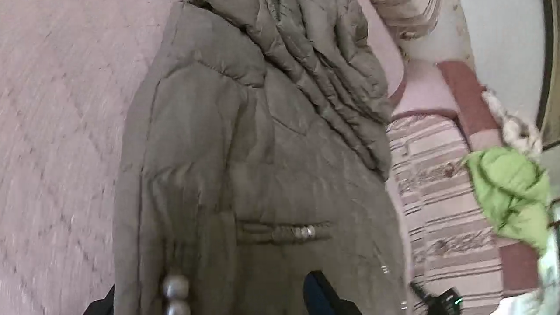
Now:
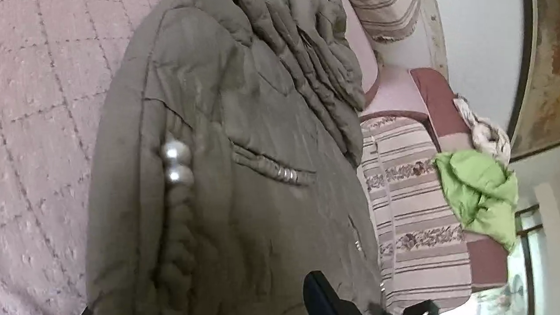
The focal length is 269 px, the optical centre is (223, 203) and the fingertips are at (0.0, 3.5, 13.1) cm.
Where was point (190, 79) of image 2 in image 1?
[190, 179]
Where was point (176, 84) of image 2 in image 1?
[174, 194]
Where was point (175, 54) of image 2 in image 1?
[169, 157]
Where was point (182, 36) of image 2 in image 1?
[177, 125]
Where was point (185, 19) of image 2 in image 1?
[181, 91]
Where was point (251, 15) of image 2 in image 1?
[261, 44]
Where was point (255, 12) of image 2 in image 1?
[265, 40]
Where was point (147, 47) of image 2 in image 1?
[140, 151]
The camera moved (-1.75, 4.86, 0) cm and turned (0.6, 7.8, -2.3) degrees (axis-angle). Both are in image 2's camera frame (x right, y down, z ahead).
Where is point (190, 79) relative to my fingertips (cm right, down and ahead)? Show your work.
Match in image 1: (190, 179)
Lens distortion: too large to triangulate
Depth by eye ≈ 12.8 cm
Right of the camera ≈ -1.7 cm
Down from the camera ≈ -6.4 cm
Offset = (right, down, depth) - fingertips = (-1.7, -6.4, 12.8) - (0.0, 3.5, 13.1) = (-1.7, -9.9, -0.3) cm
Would closing now pinch that exact spot? no
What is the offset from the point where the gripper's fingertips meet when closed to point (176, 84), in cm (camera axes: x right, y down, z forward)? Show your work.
Match in image 1: (174, 194)
Lens distortion: too large to triangulate
Depth by eye ≈ 11.7 cm
Right of the camera ≈ -2.2 cm
Down from the camera ≈ -5.6 cm
Offset = (right, down, depth) - fingertips = (-2.2, -5.6, 11.7) - (0.0, 3.5, 13.1) = (-2.2, -9.1, -1.4) cm
Would closing now pinch that exact spot? no
